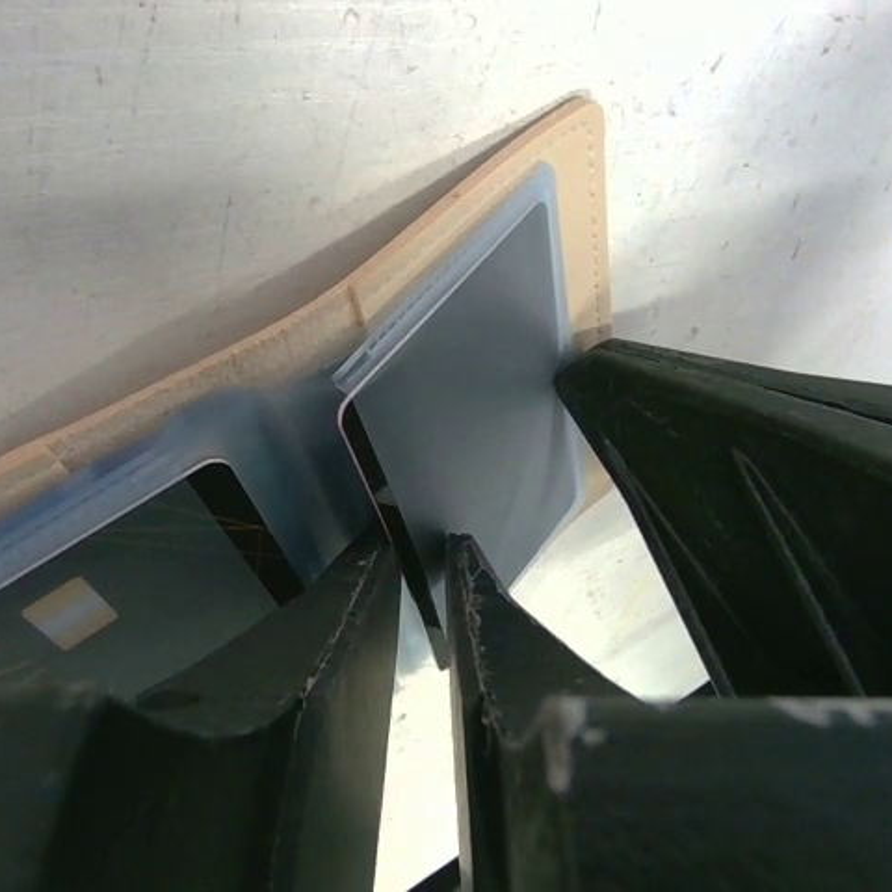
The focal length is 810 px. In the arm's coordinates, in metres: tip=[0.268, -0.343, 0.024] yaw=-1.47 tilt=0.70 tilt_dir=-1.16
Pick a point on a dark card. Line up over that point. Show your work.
Dark card: pixel (64, 614)
Where the gripper would land: (407, 535)
Offset right in the picture ≈ -0.058 m
Offset up in the picture ≈ 0.015 m, ignoring height (the point only appears below the landing spot because of the viewpoint)
Picture right, in the arm's axes = (cos(yaw), sin(yaw)) = (cos(-1.47), sin(-1.47)) = (0.101, -0.995)
Picture up, in the arm's axes = (-sin(yaw), cos(yaw)) = (0.995, 0.101)
Move = offset right × picture right + offset up × picture up = -0.058 × (0.101, -0.995) + 0.015 × (0.995, 0.101) = (0.009, 0.059) m
New position = tip + move = (0.268, -0.343) + (0.009, 0.059) = (0.277, -0.284) m
Distance to move = √(0.009² + 0.059²) = 0.060 m
Already lined up (within 0.02 m)? 0.060 ≥ 0.02, so no
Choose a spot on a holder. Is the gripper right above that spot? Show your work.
Holder: pixel (584, 242)
Where the gripper would land: (407, 535)
Offset right in the picture ≈ 0.049 m
Offset up in the picture ≈ 0.043 m
Picture right, in the arm's axes = (cos(yaw), sin(yaw)) = (cos(-1.47), sin(-1.47)) = (0.101, -0.995)
Picture up, in the arm's axes = (-sin(yaw), cos(yaw)) = (0.995, 0.101)
Move = offset right × picture right + offset up × picture up = 0.049 × (0.101, -0.995) + 0.043 × (0.995, 0.101) = (0.048, -0.044) m
New position = tip + move = (0.268, -0.343) + (0.048, -0.044) = (0.316, -0.387) m
Distance to move = √(0.048² + (-0.044)²) = 0.065 m
Lined up (within 0.02 m)? 0.065 ≥ 0.02, so no
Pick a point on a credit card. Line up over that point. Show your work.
Credit card: pixel (472, 409)
Where the gripper would land: (407, 535)
Offset right in the picture ≈ 0.020 m
Offset up in the picture ≈ 0.018 m
Picture right, in the arm's axes = (cos(yaw), sin(yaw)) = (cos(-1.47), sin(-1.47)) = (0.101, -0.995)
Picture up, in the arm's axes = (-sin(yaw), cos(yaw)) = (0.995, 0.101)
Move = offset right × picture right + offset up × picture up = 0.020 × (0.101, -0.995) + 0.018 × (0.995, 0.101) = (0.020, -0.018) m
New position = tip + move = (0.268, -0.343) + (0.020, -0.018) = (0.288, -0.361) m
Distance to move = √(0.020² + (-0.018)²) = 0.027 m
Already lined up (within 0.02 m)? 0.027 ≥ 0.02, so no
